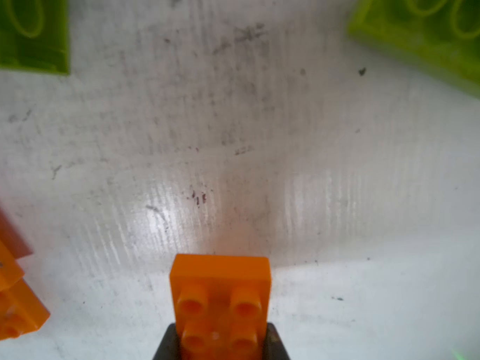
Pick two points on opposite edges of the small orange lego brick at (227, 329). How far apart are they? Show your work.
Actual size: about 3.2 cm
Opposite edges: (176, 328), (265, 331)
Apparent size = sqrt((265 - 176)^2 + (331 - 328)^2) = 89 px
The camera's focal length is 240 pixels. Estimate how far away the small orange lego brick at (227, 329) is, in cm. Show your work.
Distance = focal length * actual size / apparent size = 240 * 3.2 / 89 = 8.6 cm
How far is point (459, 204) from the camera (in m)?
0.113
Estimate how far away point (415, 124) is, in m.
0.100
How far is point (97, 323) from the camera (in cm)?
14.0
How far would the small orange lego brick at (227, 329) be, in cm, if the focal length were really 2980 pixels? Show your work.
Distance = focal length * actual size / apparent size = 2980 * 3.2 / 89 = 107.1 cm
